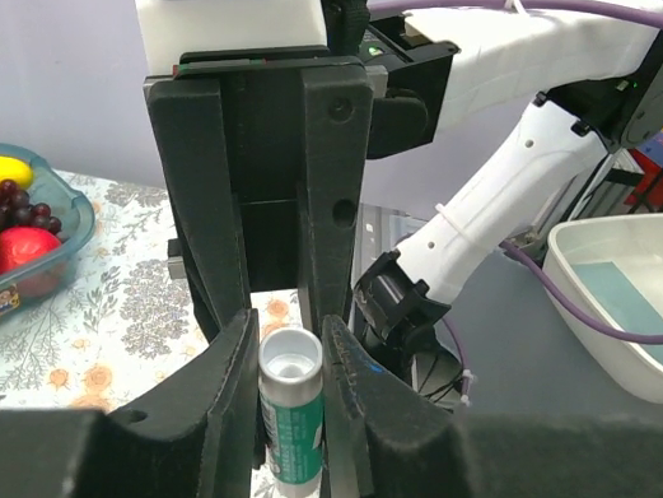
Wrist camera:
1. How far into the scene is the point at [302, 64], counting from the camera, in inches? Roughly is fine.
I'd estimate 6 inches.
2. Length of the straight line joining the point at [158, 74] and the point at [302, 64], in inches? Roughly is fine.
Looks like 2 inches.
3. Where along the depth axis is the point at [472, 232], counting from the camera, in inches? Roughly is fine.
18 inches.
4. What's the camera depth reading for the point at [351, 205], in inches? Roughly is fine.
Close to 7 inches.
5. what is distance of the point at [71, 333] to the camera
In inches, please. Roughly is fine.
Approximately 21 inches.
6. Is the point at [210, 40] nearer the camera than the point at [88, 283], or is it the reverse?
The closer one is the point at [210, 40].
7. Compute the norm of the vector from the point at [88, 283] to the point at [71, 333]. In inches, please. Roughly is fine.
Just about 3 inches.
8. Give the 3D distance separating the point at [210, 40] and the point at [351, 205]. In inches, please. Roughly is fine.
Just about 3 inches.
